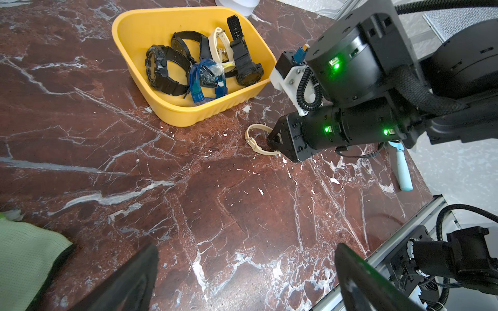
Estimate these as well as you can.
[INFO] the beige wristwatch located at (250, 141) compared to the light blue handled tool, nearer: the beige wristwatch
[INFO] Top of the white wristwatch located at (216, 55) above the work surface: 6.2cm
